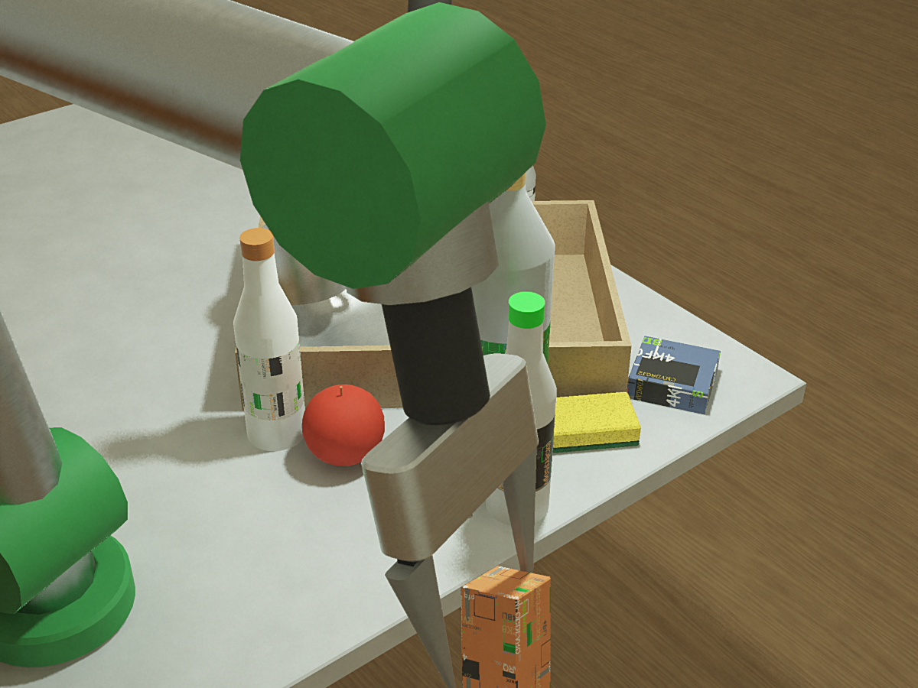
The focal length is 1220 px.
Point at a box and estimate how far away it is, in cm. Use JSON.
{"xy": [673, 374], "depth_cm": 127.7}
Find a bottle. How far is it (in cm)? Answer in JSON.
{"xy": [268, 349], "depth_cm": 114.5}
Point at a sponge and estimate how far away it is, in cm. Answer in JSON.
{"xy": [595, 423], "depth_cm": 121.6}
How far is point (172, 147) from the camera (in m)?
1.75
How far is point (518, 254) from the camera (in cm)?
105.8
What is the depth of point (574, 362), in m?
1.25
